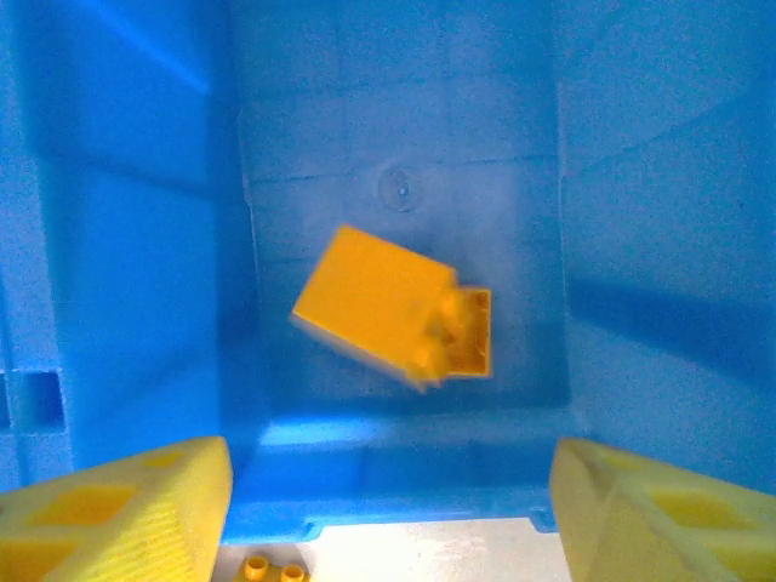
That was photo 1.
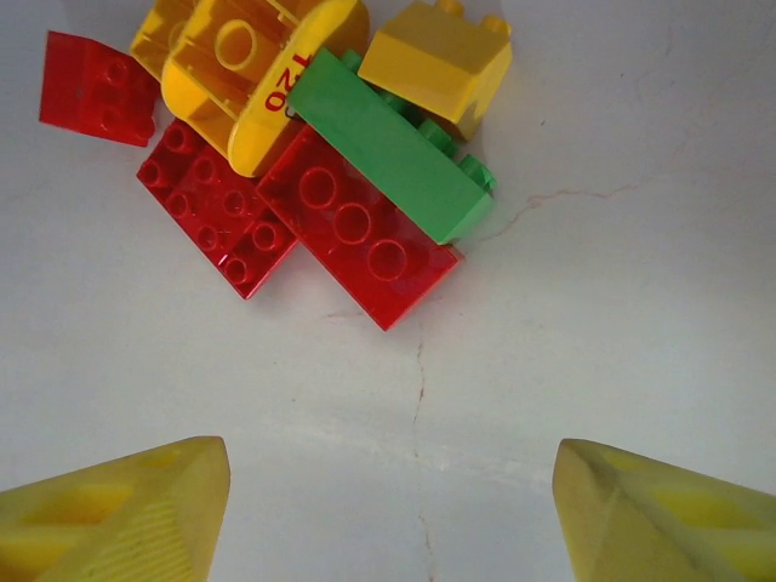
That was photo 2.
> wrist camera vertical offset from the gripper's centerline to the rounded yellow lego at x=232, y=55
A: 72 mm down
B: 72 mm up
B
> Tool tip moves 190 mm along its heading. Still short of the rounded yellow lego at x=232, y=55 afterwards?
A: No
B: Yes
A
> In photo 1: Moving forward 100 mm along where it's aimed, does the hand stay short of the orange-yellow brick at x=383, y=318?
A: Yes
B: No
B
